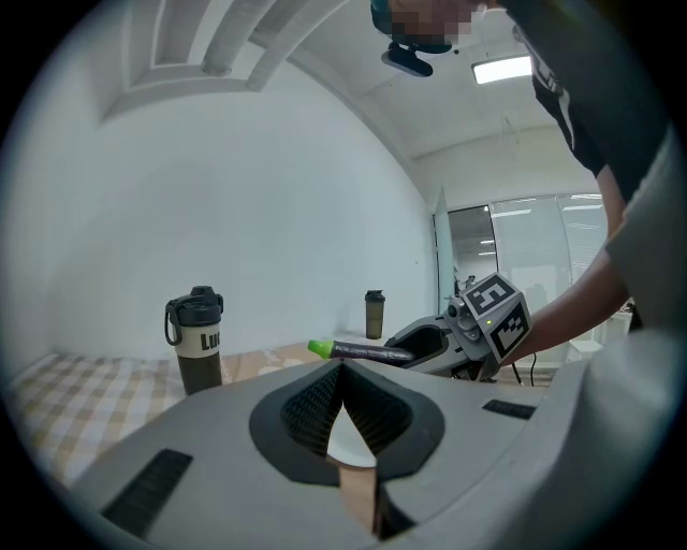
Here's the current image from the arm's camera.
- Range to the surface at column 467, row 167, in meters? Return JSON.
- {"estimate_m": 2.031}
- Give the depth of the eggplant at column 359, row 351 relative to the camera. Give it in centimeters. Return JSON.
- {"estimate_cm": 18.9}
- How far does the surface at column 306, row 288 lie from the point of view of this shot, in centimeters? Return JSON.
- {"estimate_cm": 66.3}
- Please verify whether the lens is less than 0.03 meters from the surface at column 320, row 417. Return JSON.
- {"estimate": false}
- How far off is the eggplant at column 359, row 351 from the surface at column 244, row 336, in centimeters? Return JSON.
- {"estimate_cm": 45.6}
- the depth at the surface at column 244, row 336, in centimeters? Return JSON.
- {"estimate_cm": 46.4}
